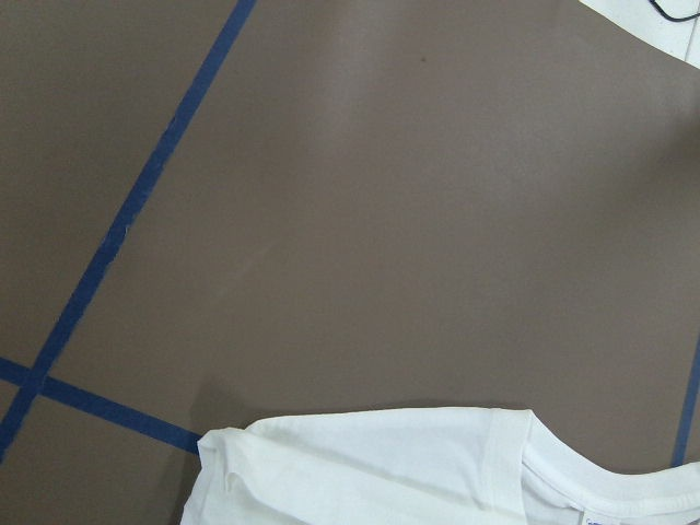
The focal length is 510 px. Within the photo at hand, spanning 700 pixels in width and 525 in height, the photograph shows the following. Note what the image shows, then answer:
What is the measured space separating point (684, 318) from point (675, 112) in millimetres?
166

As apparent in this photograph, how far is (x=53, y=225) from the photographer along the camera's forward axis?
275 mm

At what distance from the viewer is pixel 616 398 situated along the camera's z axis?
0.350m

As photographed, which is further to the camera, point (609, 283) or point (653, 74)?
point (653, 74)

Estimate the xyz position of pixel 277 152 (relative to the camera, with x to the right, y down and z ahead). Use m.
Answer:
(-0.045, -0.070, 0.315)

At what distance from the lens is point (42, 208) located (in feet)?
0.904

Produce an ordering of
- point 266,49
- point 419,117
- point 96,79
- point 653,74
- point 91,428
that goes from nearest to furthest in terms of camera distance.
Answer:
point 91,428, point 96,79, point 266,49, point 419,117, point 653,74

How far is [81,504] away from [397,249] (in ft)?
0.732

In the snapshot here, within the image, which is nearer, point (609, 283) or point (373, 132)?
point (373, 132)

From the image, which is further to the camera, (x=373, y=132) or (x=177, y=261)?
(x=373, y=132)

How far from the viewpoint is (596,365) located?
35.0cm

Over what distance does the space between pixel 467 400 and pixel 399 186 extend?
14.4 centimetres

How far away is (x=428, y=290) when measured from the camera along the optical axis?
32.6cm

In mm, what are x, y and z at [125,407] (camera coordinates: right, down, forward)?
(-120, 76, 270)

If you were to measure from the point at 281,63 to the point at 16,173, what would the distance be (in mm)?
166

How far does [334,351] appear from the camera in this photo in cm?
30.4

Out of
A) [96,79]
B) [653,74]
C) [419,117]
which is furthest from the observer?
[653,74]

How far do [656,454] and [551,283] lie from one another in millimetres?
140

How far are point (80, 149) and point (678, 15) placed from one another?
0.636 m

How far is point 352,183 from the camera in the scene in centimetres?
32.4

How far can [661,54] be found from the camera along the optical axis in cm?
41.3

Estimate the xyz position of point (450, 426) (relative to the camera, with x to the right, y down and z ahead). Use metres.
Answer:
(0.061, 0.099, 0.313)

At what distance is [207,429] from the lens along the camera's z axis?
0.920 ft
